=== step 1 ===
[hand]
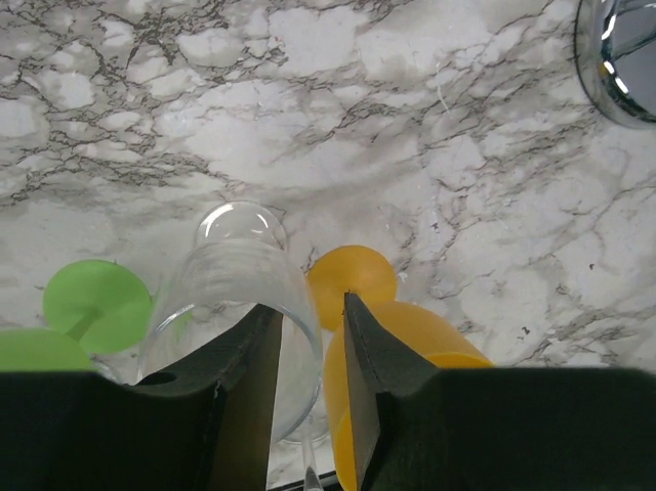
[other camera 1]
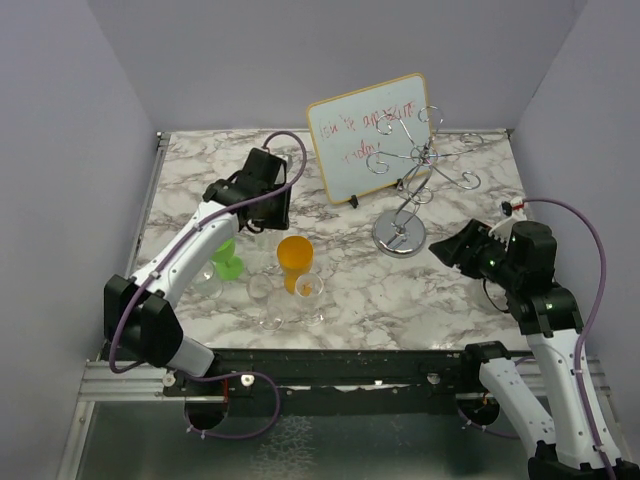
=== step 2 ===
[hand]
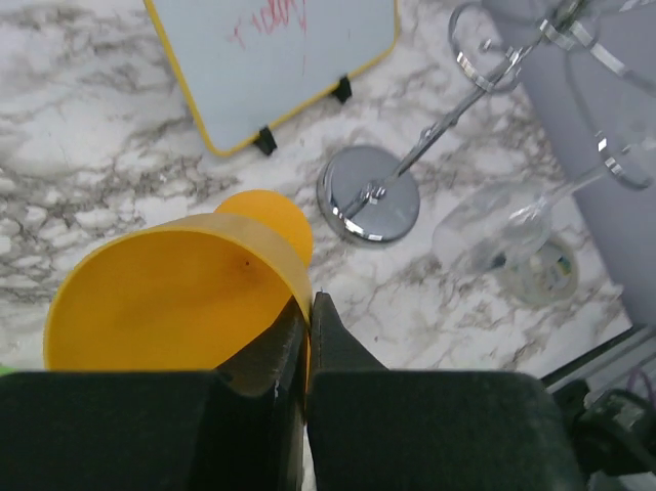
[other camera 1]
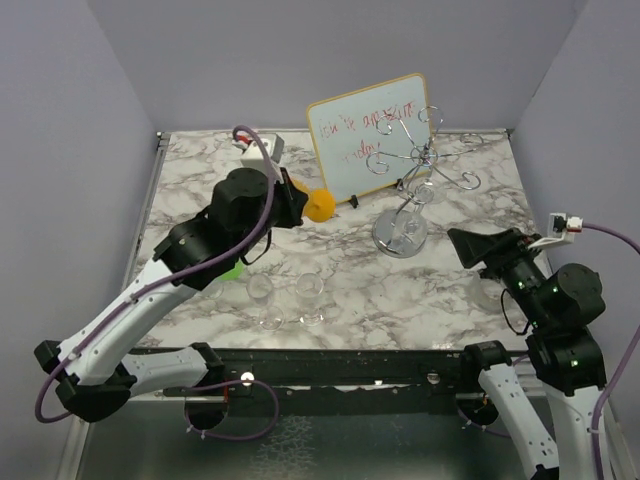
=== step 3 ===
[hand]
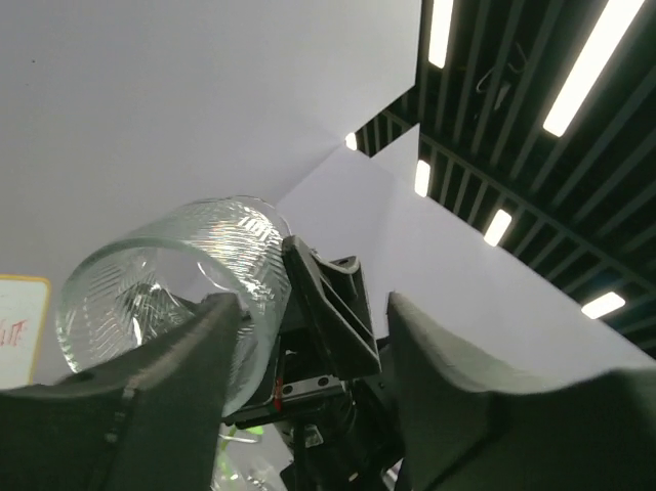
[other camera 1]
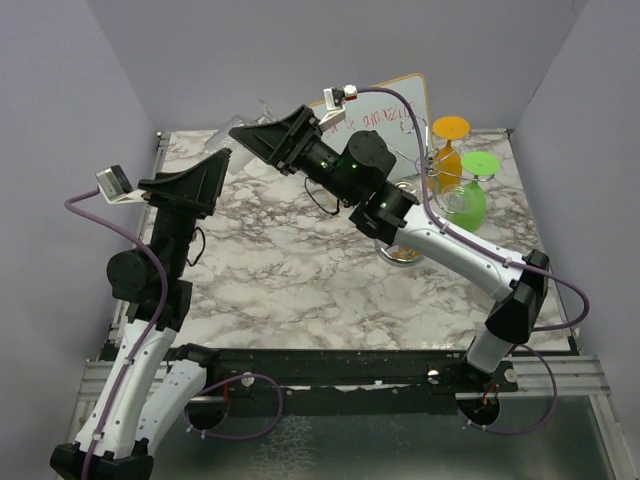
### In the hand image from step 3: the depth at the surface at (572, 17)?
188.2 cm

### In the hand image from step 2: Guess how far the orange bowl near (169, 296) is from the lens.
17.3 cm

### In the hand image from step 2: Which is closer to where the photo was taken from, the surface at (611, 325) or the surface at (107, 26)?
The surface at (107, 26)

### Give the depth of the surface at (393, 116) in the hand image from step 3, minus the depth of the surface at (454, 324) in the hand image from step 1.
317.3 cm

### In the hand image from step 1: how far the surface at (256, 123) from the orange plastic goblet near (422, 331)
18.3 cm

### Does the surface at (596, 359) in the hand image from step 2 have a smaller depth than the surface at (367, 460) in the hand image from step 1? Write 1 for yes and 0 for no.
0

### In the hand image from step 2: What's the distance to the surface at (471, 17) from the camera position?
73.6 cm

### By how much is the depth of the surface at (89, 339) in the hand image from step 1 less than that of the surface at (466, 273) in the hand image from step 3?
60.8 cm

